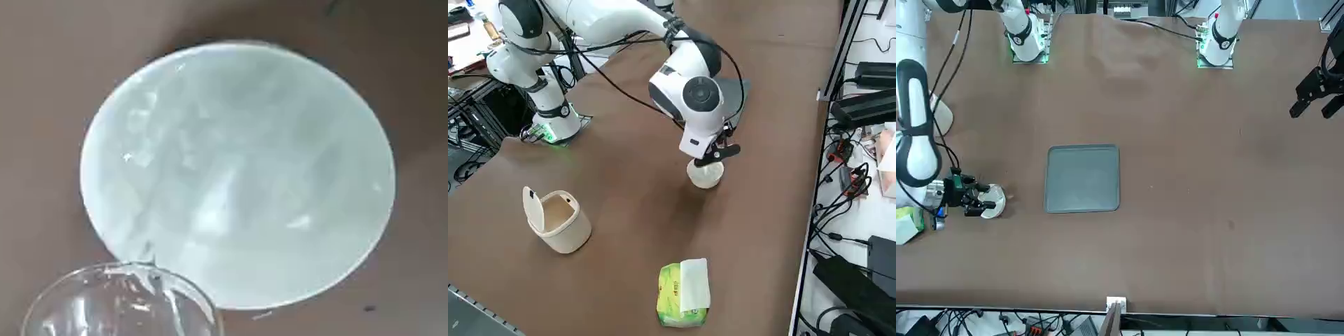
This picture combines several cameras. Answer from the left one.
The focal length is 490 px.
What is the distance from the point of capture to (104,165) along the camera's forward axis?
0.20 m

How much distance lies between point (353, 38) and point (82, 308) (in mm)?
145

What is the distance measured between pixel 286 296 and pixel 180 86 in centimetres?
10.0

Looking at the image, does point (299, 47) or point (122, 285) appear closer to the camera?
point (122, 285)

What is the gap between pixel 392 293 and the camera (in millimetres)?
266

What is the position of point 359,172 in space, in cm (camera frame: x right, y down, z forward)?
(4.9, 0.2, 18.7)

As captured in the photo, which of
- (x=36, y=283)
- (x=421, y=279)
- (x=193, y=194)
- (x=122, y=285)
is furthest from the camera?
(x=36, y=283)

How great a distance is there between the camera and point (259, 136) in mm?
217

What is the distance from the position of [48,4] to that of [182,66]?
0.08 m

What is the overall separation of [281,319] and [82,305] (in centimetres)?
16.9

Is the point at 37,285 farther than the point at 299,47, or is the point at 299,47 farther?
the point at 37,285

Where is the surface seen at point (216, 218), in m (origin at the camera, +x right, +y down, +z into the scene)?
(-0.004, 0.024, 0.229)

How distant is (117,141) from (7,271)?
14.4 cm

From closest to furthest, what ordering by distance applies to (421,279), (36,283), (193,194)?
1. (193,194)
2. (421,279)
3. (36,283)

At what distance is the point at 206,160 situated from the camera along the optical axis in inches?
8.99

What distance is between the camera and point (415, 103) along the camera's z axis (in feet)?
0.71

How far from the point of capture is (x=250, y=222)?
0.22 m

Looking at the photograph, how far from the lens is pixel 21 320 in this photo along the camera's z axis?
1.006 feet

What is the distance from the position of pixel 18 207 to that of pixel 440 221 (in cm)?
21.5

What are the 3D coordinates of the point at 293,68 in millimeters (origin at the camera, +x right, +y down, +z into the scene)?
(22, -32, 168)

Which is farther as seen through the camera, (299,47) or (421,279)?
(421,279)

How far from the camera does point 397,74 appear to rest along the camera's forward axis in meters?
0.21

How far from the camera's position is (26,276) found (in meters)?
0.29
